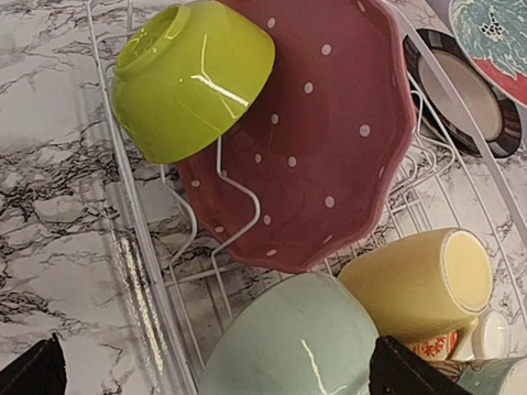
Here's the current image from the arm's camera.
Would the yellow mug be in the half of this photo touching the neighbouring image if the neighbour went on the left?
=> no
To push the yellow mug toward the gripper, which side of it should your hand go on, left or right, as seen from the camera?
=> right
